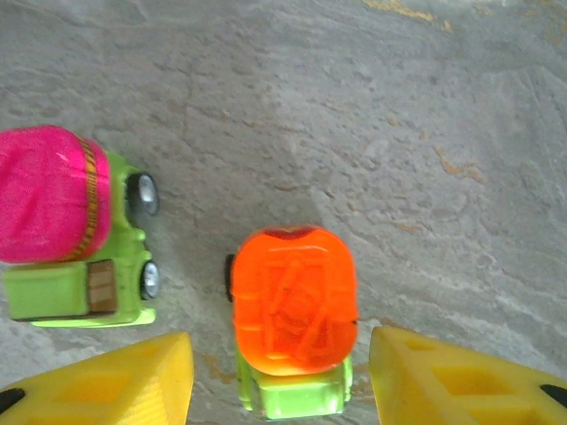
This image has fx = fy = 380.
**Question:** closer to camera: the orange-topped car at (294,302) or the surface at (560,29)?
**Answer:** The orange-topped car at (294,302) is the nearer one.

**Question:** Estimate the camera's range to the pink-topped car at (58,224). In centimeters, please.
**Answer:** Around 7.6 centimetres.

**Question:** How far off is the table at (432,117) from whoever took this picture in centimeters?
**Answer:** Roughly 10.5 centimetres from the viewpoint.

